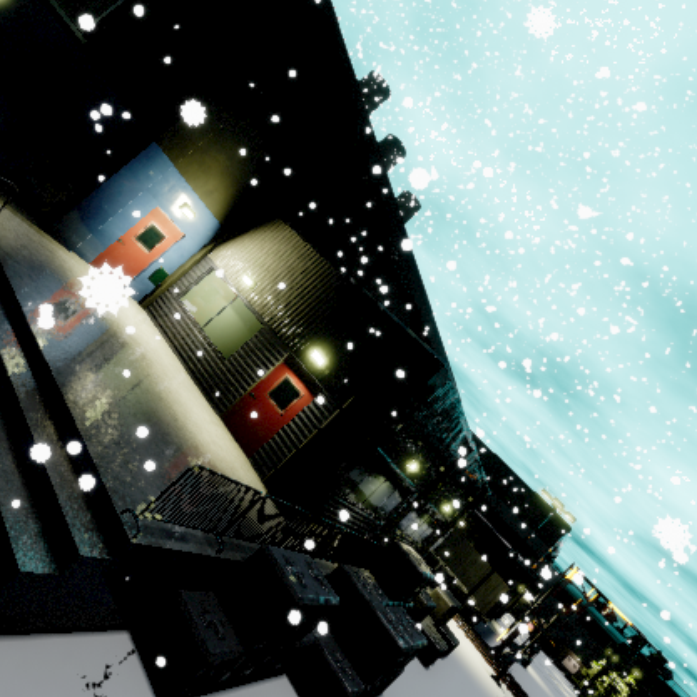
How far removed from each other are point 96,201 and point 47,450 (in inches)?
392

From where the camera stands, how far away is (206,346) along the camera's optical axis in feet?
49.3

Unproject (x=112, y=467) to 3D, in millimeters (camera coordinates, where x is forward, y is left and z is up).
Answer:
(6750, 2982, -1465)

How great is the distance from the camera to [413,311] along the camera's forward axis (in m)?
27.9

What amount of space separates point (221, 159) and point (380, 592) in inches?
468

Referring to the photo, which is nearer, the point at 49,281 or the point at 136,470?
the point at 136,470

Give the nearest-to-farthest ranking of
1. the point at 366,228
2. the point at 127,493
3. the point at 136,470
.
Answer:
the point at 127,493
the point at 136,470
the point at 366,228

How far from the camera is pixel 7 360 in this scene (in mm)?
6957

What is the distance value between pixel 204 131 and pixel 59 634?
11.7 meters

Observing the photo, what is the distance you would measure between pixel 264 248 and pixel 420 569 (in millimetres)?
9607

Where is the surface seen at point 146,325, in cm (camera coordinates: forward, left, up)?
(1484, 575, 71)

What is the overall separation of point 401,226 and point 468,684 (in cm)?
1993

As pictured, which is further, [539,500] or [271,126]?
[539,500]

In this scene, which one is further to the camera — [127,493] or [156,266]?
[156,266]

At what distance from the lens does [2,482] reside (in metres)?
5.60

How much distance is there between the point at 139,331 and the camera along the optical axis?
532 inches

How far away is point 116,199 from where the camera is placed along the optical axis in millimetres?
13251

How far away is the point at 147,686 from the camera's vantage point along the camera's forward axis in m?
6.83

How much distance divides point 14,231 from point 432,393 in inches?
392

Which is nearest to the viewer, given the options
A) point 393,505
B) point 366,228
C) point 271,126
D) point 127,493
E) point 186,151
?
point 127,493

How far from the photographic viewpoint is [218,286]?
52.4ft

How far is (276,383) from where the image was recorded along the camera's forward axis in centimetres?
1401

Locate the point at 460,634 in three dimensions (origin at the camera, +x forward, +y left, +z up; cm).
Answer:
(3465, -668, -1713)
